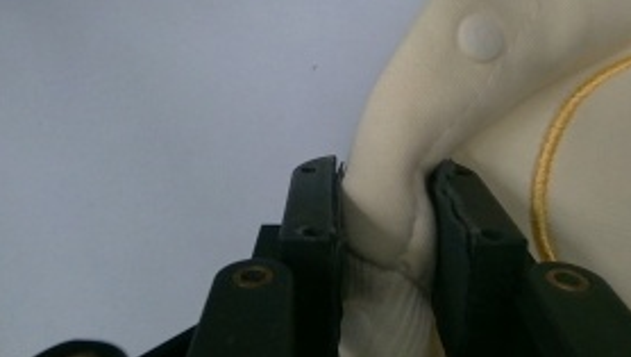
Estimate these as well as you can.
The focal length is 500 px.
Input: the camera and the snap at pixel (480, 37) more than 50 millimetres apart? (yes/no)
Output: yes
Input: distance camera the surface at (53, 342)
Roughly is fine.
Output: 154 millimetres
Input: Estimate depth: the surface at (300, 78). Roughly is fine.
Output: 141 millimetres
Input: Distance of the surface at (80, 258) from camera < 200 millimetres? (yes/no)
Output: yes
